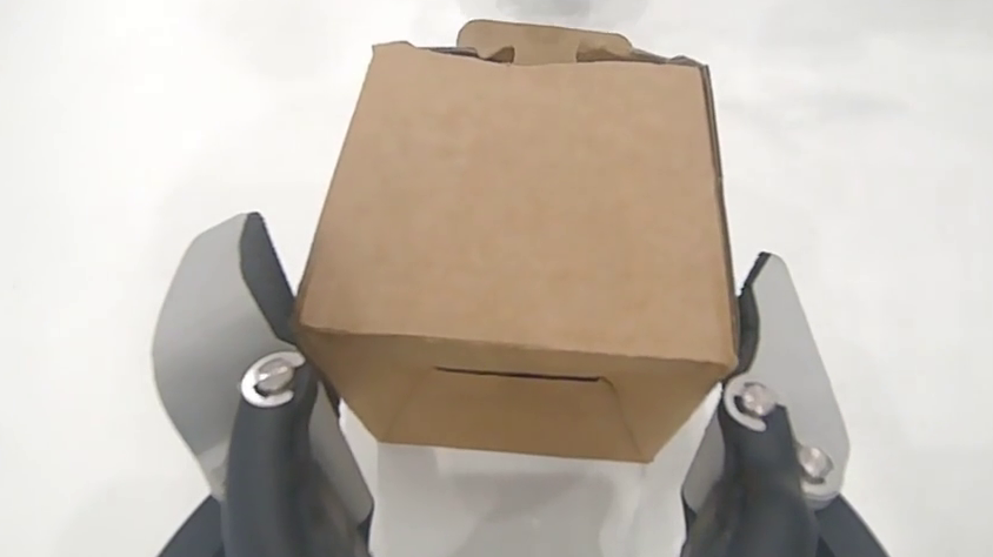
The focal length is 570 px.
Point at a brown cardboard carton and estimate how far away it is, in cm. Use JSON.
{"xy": [514, 234], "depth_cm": 10.3}
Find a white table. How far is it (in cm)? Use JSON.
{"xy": [99, 94], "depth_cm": 24.1}
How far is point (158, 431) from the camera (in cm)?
16.5
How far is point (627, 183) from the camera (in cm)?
11.1
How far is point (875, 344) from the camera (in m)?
0.187
